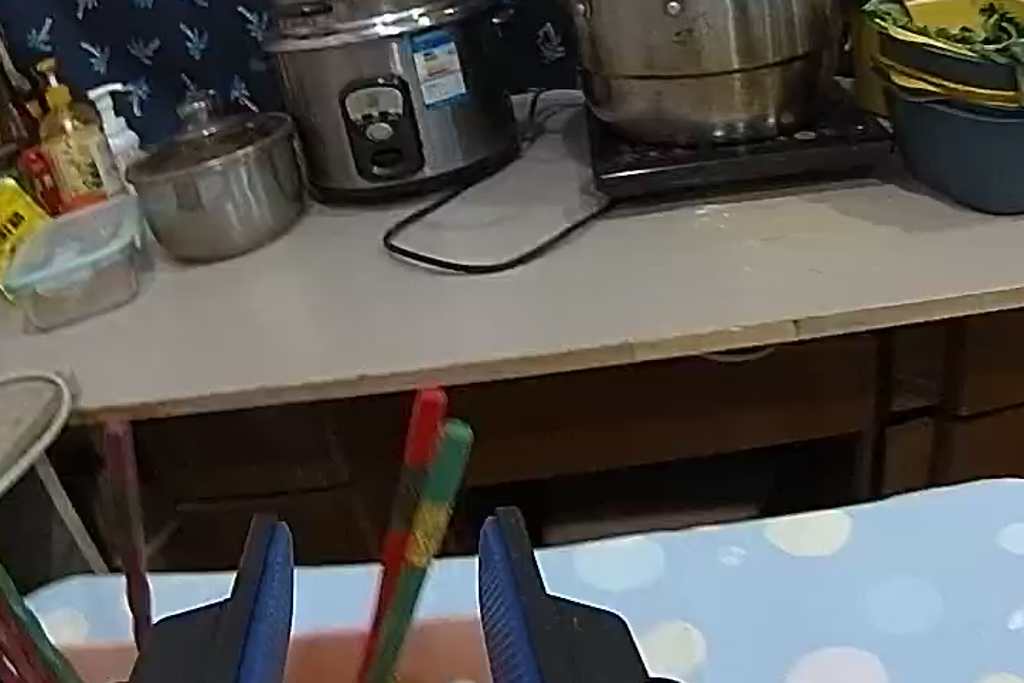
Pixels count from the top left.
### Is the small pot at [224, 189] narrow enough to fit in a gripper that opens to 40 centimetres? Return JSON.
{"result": true}

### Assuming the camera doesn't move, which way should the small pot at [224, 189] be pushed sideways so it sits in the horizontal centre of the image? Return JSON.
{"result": "right"}

